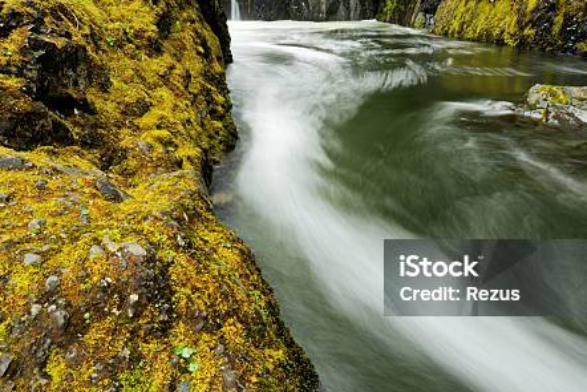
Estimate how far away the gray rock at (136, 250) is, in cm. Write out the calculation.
Edges: (122, 245), (147, 253)
True size ≈ 11.8 cm
Size in the image = √((147 - 122)² + (253 - 245)²) = 26 px
Focal length ≈ 440 px
Depth = focal length · true size / size in the image = 440 · 11.8 / 26 = 199.7 cm
